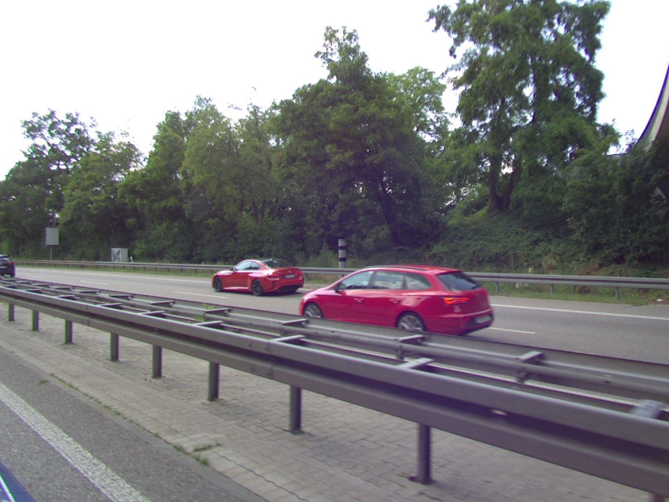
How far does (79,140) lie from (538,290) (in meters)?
67.5

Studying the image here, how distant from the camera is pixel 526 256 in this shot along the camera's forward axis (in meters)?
19.6

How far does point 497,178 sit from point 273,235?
1479 centimetres

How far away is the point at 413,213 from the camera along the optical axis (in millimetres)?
23735

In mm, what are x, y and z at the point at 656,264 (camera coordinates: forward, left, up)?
(16743, -12153, -502)

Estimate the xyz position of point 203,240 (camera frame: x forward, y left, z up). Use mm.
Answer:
(38127, 10536, 820)

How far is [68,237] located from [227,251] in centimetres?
3415

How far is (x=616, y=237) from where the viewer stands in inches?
673

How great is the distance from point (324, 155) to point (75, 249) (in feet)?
157

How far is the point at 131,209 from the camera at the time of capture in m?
40.2

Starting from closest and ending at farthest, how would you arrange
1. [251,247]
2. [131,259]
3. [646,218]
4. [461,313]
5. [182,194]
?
[461,313] < [646,218] < [251,247] < [182,194] < [131,259]

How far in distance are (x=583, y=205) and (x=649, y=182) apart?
2363 mm

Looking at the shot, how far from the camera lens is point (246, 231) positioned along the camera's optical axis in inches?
1313

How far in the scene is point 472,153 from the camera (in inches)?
931

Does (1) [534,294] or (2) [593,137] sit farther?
(2) [593,137]

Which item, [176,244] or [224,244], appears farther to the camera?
[176,244]

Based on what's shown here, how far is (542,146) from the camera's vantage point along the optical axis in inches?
811

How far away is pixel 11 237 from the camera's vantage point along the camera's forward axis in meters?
76.0

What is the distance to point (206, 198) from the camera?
34344mm

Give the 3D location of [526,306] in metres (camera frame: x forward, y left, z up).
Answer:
(6.92, -2.94, -0.83)

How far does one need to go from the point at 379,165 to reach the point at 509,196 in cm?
755

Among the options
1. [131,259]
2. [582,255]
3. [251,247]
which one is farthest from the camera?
[131,259]

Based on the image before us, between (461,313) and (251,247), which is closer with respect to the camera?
(461,313)
